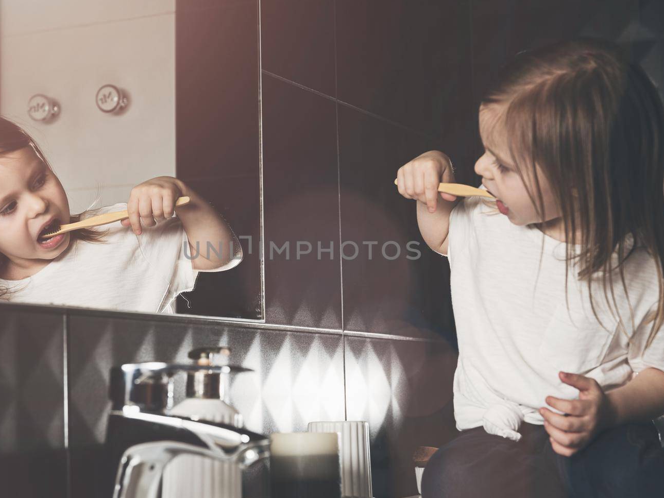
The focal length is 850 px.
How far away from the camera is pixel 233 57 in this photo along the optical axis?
1033mm

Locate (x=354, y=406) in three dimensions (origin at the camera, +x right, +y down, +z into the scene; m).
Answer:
(0.03, 0.23, 1.27)

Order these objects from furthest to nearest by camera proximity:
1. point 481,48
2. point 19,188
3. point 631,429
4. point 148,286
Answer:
point 481,48 > point 631,429 > point 148,286 > point 19,188

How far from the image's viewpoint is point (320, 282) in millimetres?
1201

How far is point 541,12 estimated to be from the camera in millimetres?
1579

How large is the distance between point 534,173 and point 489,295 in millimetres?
211

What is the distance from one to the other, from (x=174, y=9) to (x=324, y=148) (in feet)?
1.23

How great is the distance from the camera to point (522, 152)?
109cm

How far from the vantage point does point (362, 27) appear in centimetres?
135

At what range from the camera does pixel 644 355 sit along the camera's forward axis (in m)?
1.07

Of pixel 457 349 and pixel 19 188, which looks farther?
pixel 457 349

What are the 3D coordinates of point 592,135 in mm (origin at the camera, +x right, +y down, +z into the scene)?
(328, -143, 1083)

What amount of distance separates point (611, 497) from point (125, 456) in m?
0.60

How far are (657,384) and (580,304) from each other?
13cm

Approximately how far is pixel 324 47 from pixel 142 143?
18.7 inches

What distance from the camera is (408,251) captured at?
1411 millimetres

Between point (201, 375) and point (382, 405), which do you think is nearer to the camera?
point (201, 375)

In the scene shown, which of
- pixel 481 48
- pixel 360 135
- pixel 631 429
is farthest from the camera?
pixel 481 48

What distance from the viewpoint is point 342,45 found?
4.26 ft

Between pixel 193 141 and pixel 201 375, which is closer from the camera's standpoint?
pixel 201 375

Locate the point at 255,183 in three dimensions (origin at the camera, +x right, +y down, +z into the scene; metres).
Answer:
(-0.10, -0.08, 1.05)

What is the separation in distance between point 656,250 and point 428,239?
0.32 m

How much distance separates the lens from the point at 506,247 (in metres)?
1.18
